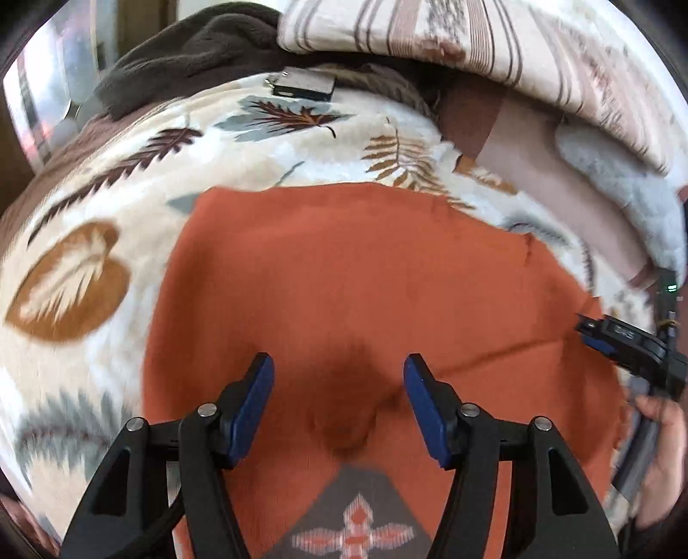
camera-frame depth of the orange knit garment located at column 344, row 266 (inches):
7.1
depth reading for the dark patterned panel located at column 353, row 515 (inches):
4.4
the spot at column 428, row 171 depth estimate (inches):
11.5
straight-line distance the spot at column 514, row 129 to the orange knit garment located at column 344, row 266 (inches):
17.2
